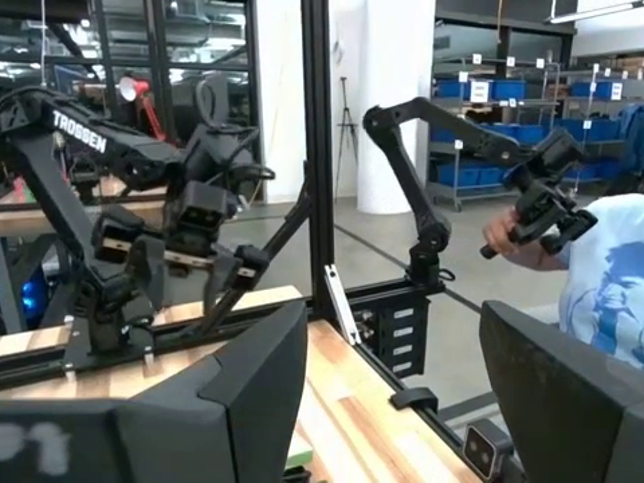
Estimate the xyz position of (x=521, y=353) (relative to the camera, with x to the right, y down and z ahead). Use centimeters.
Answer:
(3.9, 2.2, 8.1)

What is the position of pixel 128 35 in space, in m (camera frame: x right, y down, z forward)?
(-1.451, -1.551, 3.394)

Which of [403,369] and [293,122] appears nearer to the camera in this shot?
[403,369]

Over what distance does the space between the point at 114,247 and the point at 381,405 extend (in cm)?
38.6

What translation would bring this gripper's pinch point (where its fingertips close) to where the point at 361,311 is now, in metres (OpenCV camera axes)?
(0.061, 0.121, 0.764)

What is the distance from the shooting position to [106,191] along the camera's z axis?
6.647ft

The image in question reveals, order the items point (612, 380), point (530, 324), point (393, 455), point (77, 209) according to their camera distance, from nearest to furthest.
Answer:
point (612, 380), point (530, 324), point (393, 455), point (77, 209)

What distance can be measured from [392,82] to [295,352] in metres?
4.33

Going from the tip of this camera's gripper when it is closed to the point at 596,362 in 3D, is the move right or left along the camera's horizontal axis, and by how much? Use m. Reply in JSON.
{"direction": "right", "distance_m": 0.026}

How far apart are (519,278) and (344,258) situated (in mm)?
1400

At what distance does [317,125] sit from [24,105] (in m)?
0.41

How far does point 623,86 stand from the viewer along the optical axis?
422.5cm

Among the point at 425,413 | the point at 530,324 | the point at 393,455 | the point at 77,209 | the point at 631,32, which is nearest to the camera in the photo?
the point at 530,324

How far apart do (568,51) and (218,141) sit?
5240 millimetres

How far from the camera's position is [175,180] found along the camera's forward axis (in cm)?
56.6

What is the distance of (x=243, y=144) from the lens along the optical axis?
1.810ft

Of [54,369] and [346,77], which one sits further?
[346,77]

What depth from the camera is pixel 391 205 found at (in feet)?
15.22

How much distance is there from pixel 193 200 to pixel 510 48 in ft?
16.39

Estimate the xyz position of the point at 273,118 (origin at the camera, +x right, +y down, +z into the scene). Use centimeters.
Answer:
(-44.9, -114.7, 411.9)

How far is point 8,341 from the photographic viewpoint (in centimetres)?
77.6

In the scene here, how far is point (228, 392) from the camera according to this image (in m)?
0.06

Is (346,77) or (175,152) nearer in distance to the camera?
(175,152)

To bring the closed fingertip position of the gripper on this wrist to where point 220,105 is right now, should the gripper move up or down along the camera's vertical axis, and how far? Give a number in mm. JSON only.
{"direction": "up", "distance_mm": 195}

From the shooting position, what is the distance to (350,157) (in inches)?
183.94

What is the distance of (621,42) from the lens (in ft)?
13.65

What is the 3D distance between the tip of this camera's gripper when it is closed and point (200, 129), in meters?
0.48
